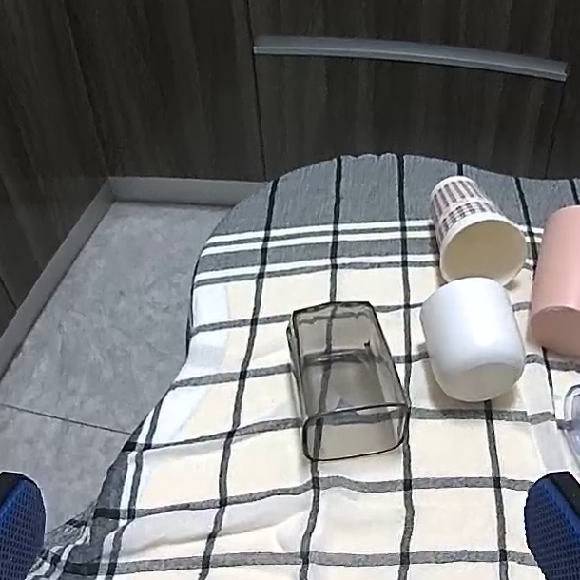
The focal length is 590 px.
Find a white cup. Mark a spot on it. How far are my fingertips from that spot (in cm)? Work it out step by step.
Where the fingertips would meet: pixel (283, 464), depth ≈ 13.1 cm
White cup: pixel (473, 338), depth ≈ 36.6 cm
Ahead = object depth - fingertip depth = 36.6 - 13.1 = 23.5 cm
Right of the fingertips ≈ 12.2 cm
Down from the fingertips ≈ -1.8 cm
Straight-line distance = √(ahead² + right² + down²) = √(23.5² + 12.2² + (-1.8)²) = 26.5 cm
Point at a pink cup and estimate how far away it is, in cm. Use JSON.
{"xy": [578, 264], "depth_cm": 39.8}
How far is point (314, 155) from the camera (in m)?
1.184
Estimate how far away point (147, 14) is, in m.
1.009
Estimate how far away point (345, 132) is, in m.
1.127
